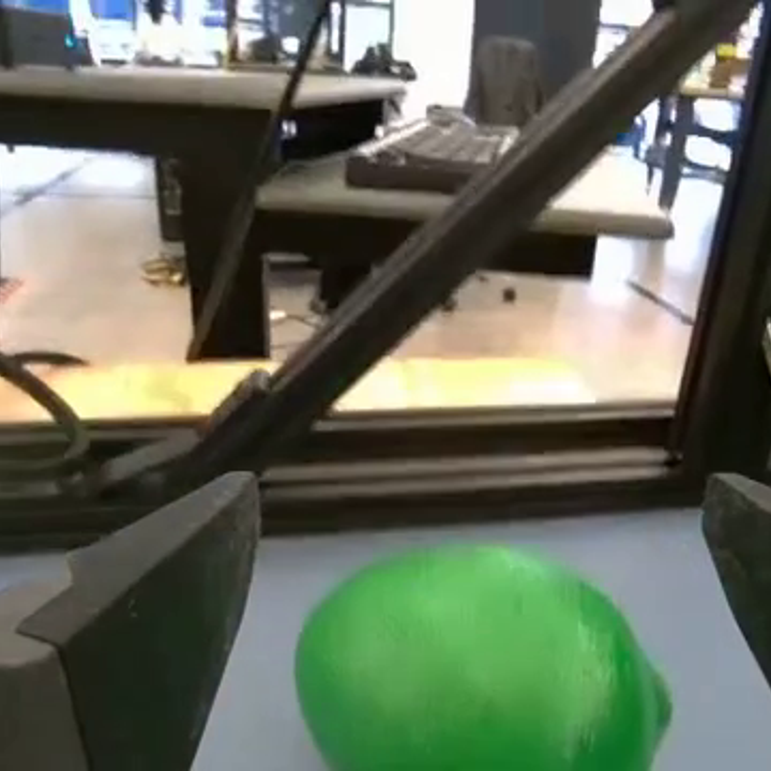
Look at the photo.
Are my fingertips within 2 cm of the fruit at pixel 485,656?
Nope
